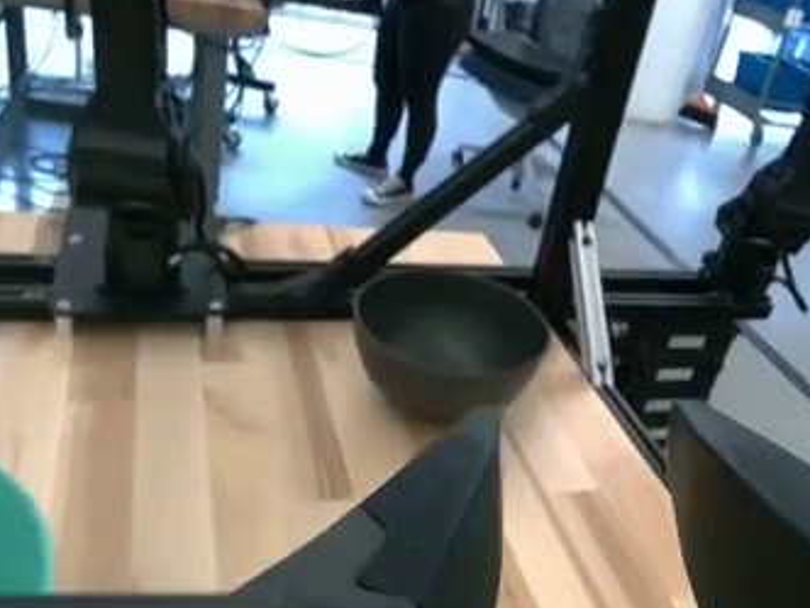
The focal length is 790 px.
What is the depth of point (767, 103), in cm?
501.4
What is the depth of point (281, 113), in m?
3.763
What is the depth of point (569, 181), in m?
0.716
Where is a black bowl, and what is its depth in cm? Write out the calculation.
Position in the image: (450, 330)
Edges: (357, 346), (547, 346)
Span in pixels = 547 - 357 = 190 px
Physical span ≈ 14.4 cm
Distance = focal length · physical span / span in pixels = 790 · 14.4 / 190 = 59.9 cm
